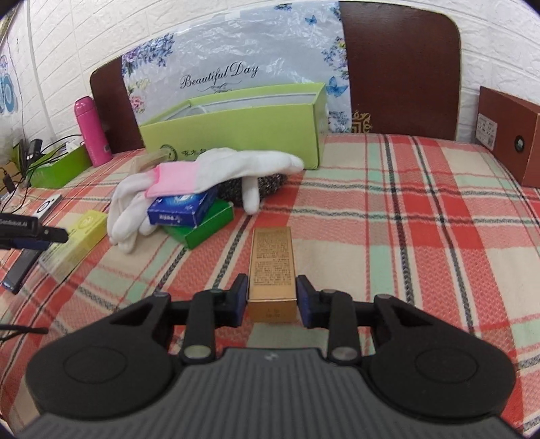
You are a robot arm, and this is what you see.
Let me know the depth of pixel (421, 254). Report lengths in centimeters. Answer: 19.1
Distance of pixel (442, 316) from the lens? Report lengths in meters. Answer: 0.143
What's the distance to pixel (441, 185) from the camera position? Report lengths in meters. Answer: 0.257
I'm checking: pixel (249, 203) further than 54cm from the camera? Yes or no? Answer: no
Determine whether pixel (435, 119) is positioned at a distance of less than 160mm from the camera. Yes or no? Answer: no
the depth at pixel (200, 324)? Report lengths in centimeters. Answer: 7.0
